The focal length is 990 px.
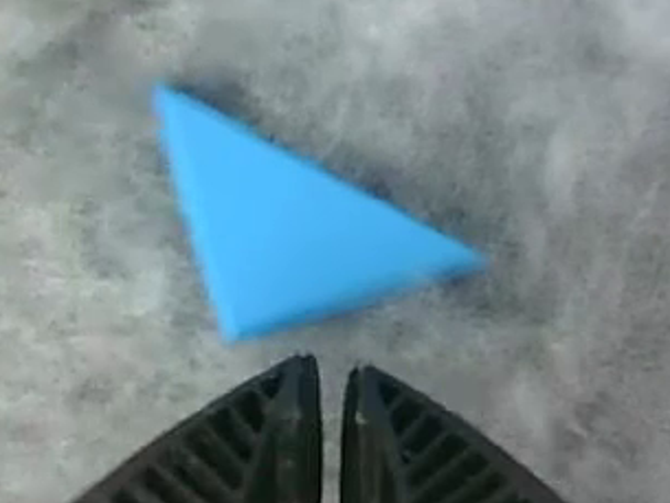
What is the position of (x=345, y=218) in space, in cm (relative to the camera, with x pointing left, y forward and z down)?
(-0.1, 12.4, -0.4)

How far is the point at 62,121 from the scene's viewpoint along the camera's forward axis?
0.130 metres

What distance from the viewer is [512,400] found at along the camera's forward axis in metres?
0.134

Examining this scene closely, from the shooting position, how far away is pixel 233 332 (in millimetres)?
123

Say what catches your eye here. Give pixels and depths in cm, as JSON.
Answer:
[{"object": "light blue triangle", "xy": [291, 238], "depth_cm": 12.3}]

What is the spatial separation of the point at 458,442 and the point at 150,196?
0.169 ft

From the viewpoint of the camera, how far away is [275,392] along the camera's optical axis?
0.397 ft

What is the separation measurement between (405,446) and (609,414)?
0.037 m

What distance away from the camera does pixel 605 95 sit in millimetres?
129

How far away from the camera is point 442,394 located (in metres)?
0.134

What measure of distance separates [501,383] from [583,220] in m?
0.025

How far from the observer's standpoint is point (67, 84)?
13.0 cm

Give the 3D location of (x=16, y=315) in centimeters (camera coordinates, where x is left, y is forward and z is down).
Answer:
(4.2, 13.3, 0.8)

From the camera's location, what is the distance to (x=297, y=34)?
12.9 centimetres

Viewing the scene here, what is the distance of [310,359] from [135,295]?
0.025 meters
